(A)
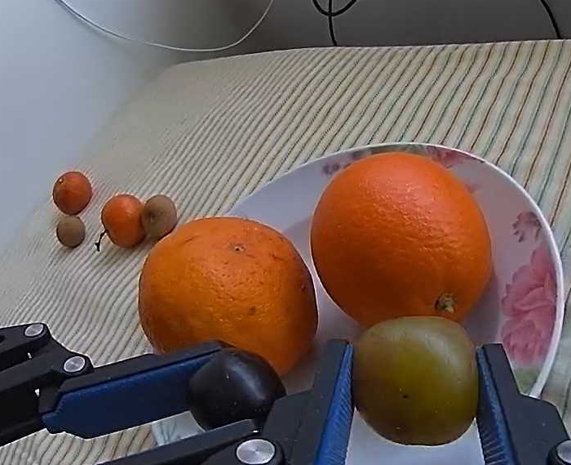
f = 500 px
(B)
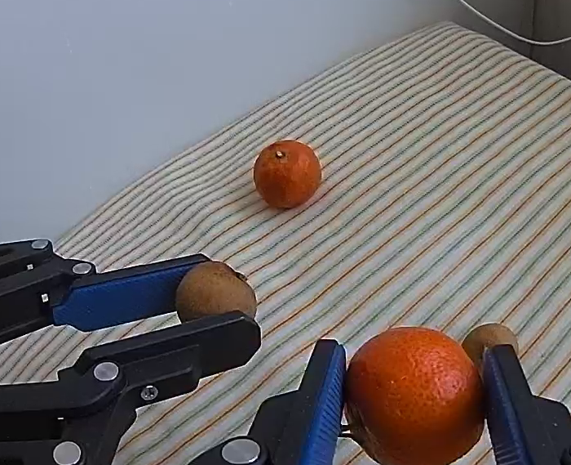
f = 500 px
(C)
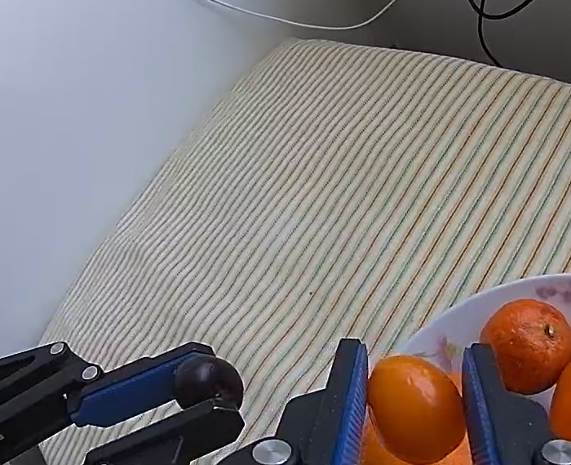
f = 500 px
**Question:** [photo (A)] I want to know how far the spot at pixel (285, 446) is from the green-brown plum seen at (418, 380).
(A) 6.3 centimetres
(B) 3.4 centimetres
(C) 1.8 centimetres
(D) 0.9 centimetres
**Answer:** (B)

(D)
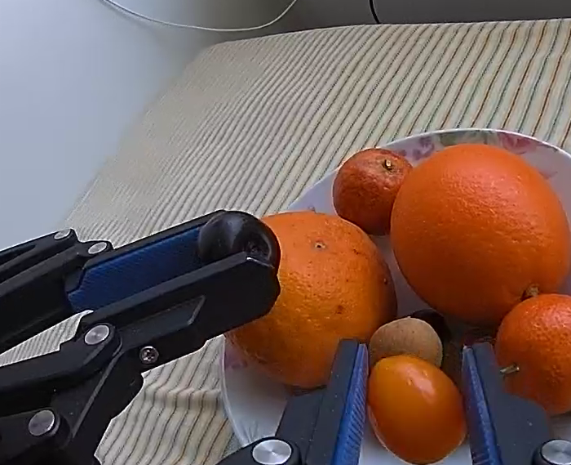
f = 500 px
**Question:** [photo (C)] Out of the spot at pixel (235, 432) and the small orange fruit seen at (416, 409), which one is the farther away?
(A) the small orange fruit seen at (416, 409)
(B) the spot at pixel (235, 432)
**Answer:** (B)

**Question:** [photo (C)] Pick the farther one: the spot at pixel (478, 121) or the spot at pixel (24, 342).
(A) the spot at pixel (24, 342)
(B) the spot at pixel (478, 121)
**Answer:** (A)

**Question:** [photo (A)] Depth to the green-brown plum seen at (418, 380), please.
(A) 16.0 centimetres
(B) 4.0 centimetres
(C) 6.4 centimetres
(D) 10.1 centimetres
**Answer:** (D)

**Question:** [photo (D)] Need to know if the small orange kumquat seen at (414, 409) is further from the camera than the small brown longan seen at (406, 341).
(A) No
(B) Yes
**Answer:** (A)

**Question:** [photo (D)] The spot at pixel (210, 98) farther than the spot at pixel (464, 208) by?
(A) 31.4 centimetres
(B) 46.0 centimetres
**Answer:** (A)

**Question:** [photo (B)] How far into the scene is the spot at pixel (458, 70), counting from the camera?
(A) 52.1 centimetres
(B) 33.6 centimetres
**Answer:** (B)

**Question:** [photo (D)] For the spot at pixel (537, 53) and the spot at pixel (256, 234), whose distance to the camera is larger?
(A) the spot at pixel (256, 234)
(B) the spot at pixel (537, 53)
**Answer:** (B)

